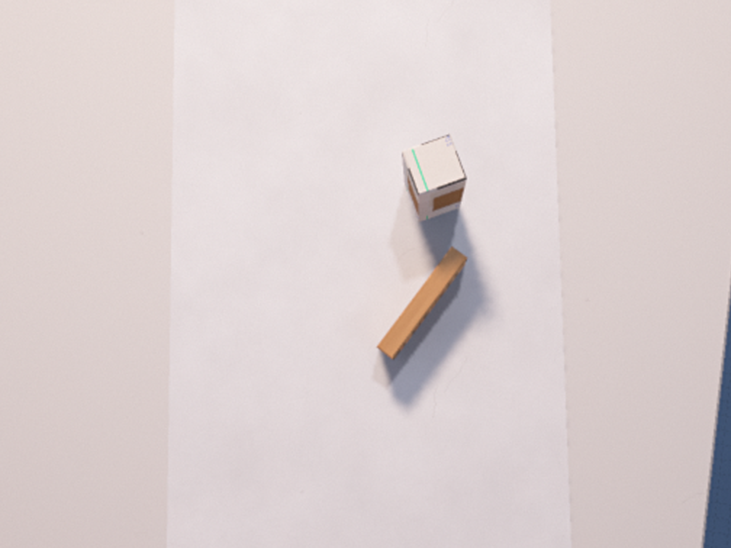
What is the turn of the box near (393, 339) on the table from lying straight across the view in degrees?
about 53 degrees

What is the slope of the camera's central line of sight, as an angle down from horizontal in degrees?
about 82 degrees

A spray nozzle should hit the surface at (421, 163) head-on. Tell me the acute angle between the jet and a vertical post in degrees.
about 0 degrees

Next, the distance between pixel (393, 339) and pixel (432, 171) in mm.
about 88 millimetres

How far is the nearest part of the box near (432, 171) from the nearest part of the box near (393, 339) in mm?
about 23 millimetres

